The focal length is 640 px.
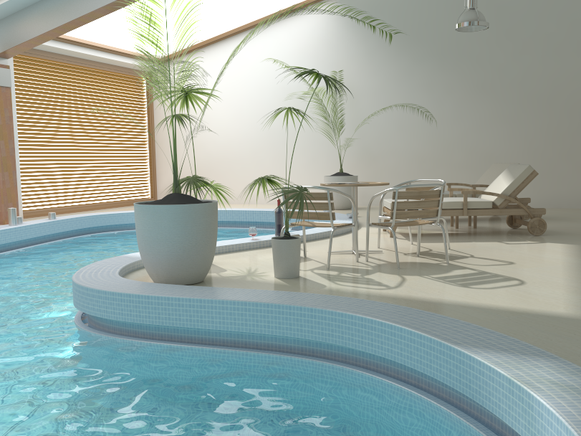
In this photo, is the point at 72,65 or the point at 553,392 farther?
the point at 72,65

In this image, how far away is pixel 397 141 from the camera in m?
12.7

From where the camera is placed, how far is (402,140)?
41.6ft

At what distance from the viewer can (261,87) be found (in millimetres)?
13743

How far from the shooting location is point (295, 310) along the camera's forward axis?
3.89 m

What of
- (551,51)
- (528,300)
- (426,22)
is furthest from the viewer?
(426,22)

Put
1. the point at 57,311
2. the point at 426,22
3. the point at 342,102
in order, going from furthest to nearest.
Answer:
the point at 342,102
the point at 426,22
the point at 57,311

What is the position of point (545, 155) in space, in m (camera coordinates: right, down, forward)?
(4.70, -1.16, 11.66)

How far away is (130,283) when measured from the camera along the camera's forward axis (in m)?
4.69

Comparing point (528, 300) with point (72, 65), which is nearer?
point (528, 300)

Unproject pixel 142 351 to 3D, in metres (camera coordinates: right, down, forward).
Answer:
(-0.97, 0.87, 4.15)

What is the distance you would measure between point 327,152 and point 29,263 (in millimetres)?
6982

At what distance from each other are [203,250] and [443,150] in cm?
843

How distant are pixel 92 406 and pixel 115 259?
2.79 meters

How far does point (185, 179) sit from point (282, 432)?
323 cm

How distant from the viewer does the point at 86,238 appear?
411 inches

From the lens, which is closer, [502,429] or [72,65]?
[502,429]

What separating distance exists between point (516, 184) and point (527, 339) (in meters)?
4.72

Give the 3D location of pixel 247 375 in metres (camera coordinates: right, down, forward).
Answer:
(-0.25, 0.90, 3.63)

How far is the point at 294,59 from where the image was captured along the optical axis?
1339 centimetres

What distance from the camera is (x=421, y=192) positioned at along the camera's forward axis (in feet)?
18.7

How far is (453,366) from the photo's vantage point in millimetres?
2983

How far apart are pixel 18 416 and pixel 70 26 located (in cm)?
777
